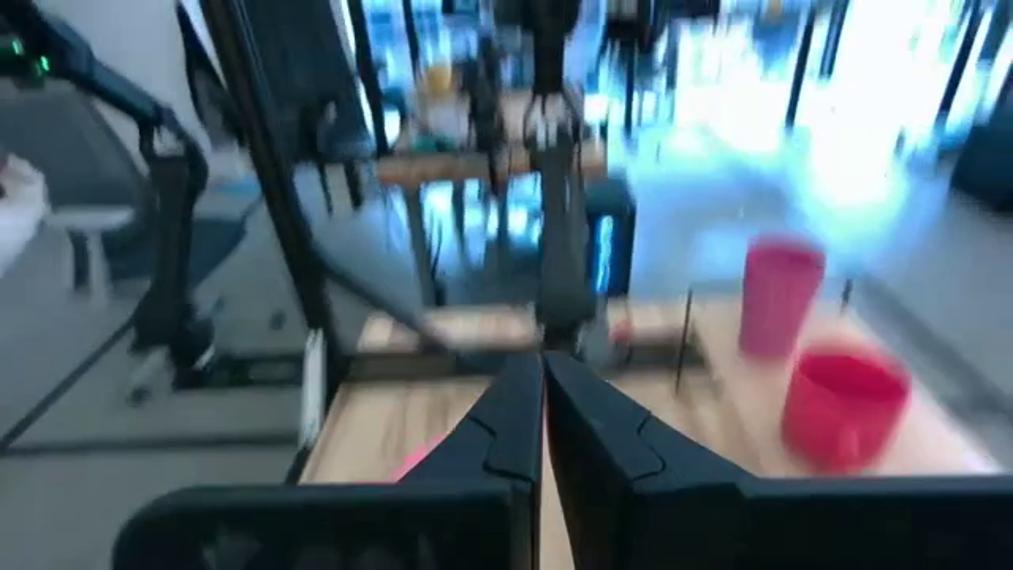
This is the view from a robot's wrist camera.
Prompt: Let me know the length of the tall pink-red tumbler @ 785,262.
a: 5.3 inches
b: 2.6 inches
c: 1.3 inches
Response: a

Prompt: Guess how far the tall pink-red tumbler @ 785,262 is from the lens.
a: 189.6 inches
b: 44.8 inches
c: 92.2 inches
d: 21.8 inches
Response: d

